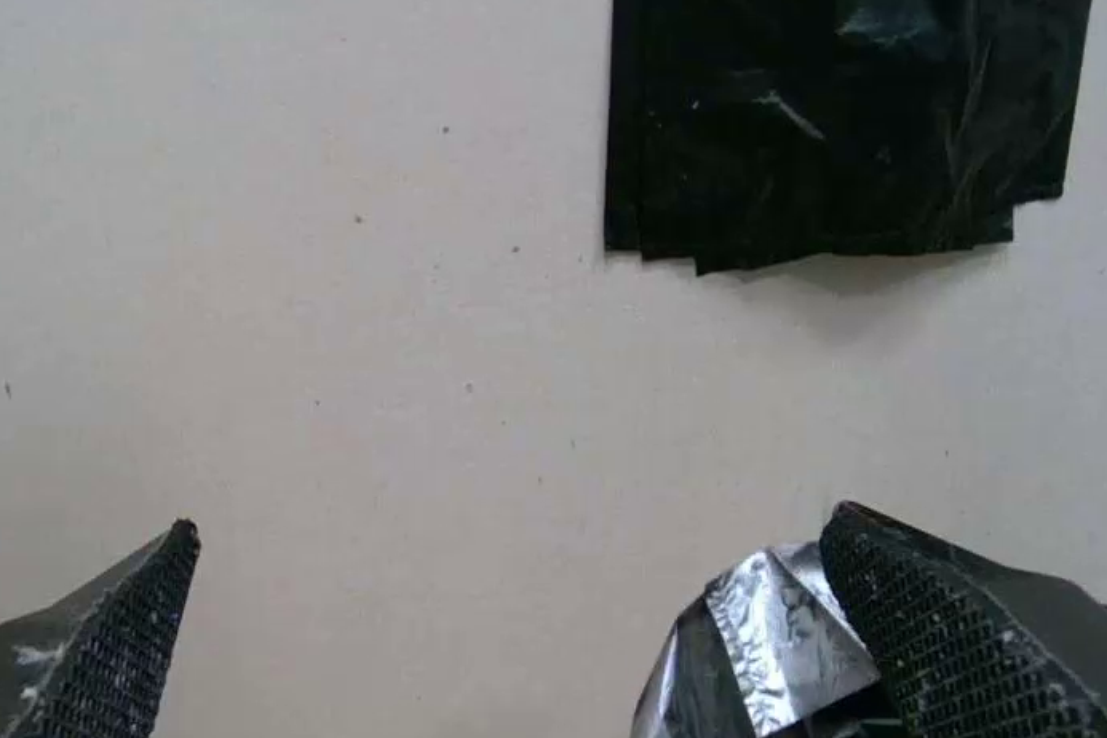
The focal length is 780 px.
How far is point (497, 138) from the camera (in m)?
0.517
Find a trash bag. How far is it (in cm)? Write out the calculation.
Pixel: (845, 69)
Endpoints: (612, 80), (1077, 80)
Apparent span = 1077 - 612 = 465 px
Real span ≈ 30.3 cm
Depth = focal length * real span / apparent span = 780 * 30.3 / 465 = 50.8 cm
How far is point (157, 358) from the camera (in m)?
0.559
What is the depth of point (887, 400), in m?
0.575
